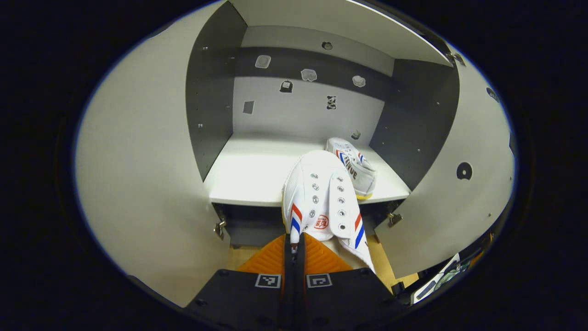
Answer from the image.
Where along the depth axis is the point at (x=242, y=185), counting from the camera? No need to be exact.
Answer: Depth: 23 centimetres.
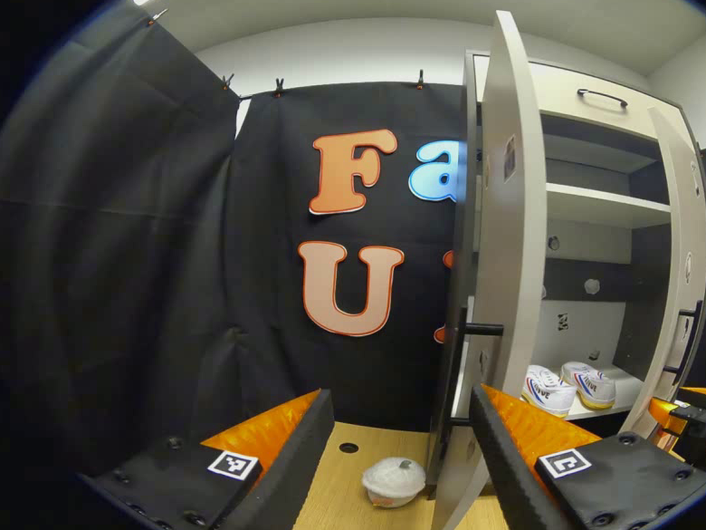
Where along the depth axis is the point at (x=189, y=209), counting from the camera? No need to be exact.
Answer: Depth: 77 centimetres.
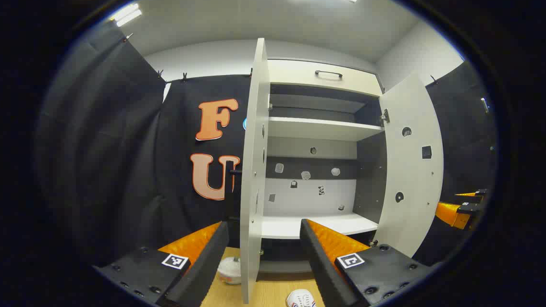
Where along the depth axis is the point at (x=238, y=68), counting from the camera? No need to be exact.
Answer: Depth: 110 centimetres.
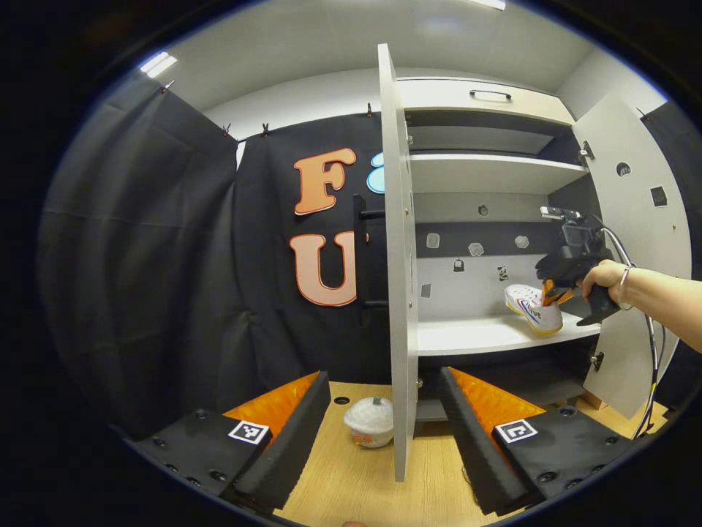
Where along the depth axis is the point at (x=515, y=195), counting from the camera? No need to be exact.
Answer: Depth: 62 centimetres.
